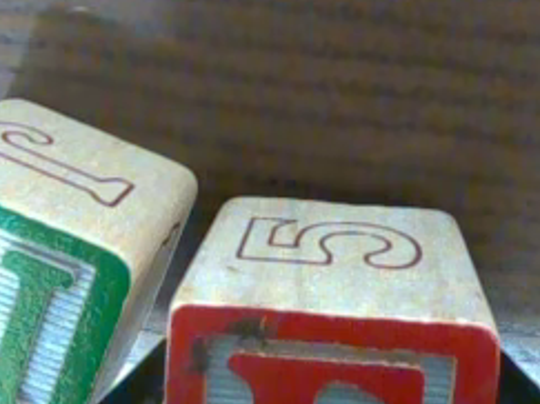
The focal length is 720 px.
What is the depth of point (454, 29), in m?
0.09
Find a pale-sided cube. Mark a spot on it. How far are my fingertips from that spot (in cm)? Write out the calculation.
Where the fingertips would meet: pixel (312, 373), depth ~ 9.5 cm
Pale-sided cube: pixel (336, 347), depth ~ 6.5 cm
Forward = object depth - fingertip depth = 6.5 - 9.5 = -3.0 cm
Right of the fingertips ~ 0.3 cm
Down from the fingertips ~ -1.3 cm
Distance = sqrt(forward**2 + right**2 + down**2) = sqrt((-3.0)**2 + 0.3**2 + (-1.3)**2) = 3.3 cm
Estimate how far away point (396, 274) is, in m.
0.07
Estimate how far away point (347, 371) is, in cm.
6.5
